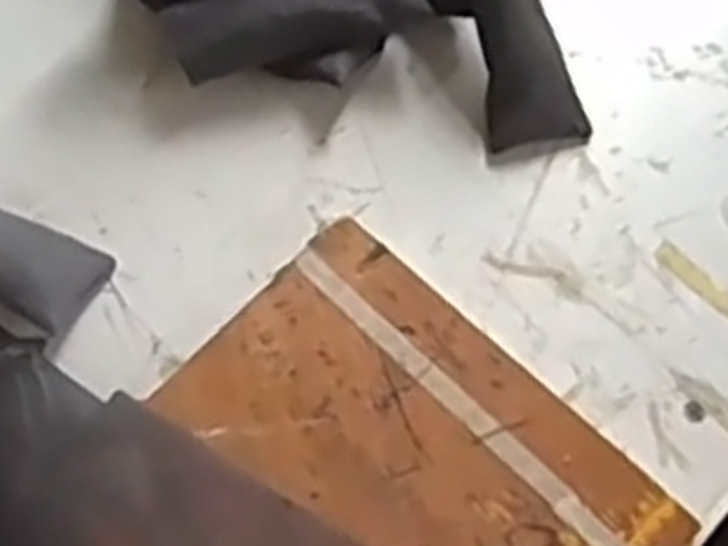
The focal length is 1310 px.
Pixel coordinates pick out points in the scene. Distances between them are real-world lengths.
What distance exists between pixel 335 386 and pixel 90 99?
0.17m

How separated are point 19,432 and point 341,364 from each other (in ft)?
0.40

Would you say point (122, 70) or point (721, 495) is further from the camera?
point (122, 70)

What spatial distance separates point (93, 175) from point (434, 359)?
0.16 meters

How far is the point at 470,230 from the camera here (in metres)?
0.53

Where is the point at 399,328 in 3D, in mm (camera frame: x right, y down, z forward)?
(13, 21, 506)

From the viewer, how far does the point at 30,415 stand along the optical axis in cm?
46.8

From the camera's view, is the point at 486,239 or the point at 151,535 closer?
the point at 151,535

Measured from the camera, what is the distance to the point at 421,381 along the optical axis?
0.50 m

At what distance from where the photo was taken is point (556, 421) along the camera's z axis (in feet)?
1.62

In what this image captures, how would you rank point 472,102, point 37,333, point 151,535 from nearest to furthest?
point 151,535, point 37,333, point 472,102

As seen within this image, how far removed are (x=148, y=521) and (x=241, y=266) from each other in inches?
4.53

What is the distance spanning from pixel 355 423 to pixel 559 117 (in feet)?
0.51

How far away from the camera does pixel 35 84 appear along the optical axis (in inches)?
21.99

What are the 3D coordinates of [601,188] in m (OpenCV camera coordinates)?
(0.098, -0.035, 0.544)

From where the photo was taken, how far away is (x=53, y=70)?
22.08 inches

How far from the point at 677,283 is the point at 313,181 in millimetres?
151

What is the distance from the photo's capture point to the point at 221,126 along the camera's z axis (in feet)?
1.80

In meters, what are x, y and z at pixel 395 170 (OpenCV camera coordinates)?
(0.013, -0.043, 0.544)

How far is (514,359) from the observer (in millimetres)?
506

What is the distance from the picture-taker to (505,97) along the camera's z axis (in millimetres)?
543

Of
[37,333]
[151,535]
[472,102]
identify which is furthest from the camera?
[472,102]

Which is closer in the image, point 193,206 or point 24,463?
point 24,463
